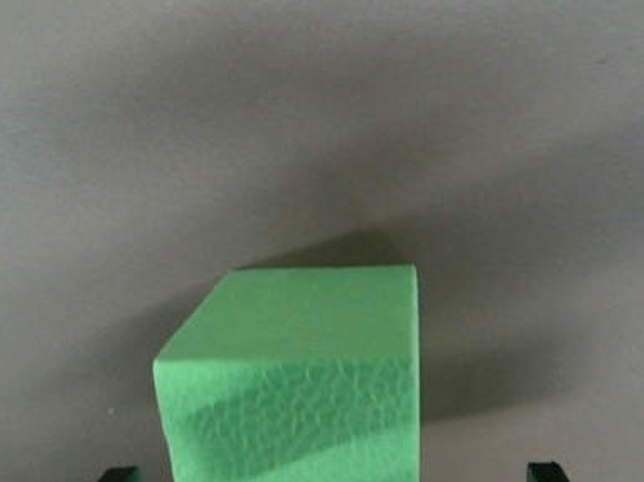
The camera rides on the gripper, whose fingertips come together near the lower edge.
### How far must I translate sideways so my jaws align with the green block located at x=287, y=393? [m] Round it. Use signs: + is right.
-0.01

